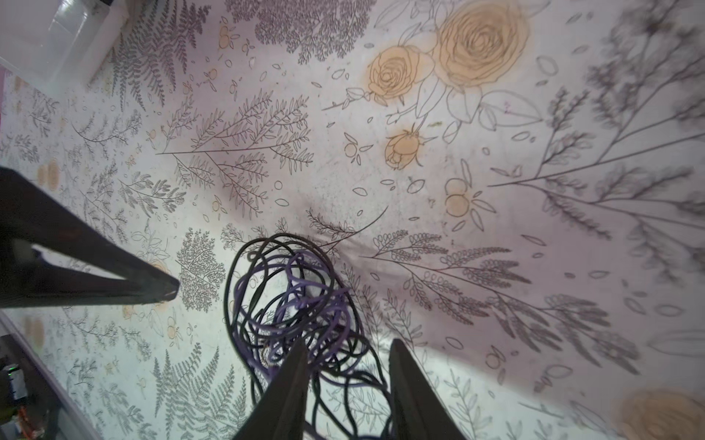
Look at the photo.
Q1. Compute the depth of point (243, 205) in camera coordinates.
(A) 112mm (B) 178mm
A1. B

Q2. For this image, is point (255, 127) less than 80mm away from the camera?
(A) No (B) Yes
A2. A

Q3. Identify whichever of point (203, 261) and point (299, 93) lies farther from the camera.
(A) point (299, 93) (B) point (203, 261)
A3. B

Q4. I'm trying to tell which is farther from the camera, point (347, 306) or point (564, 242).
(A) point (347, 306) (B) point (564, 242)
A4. A

